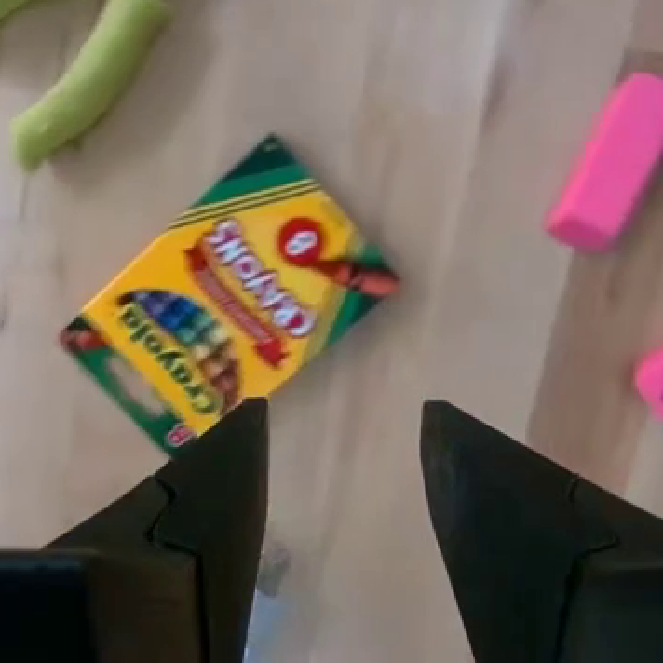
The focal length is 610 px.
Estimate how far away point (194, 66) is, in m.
0.220
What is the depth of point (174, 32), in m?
0.218
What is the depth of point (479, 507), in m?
0.079
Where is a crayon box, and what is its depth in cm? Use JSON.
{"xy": [233, 315], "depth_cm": 22.4}
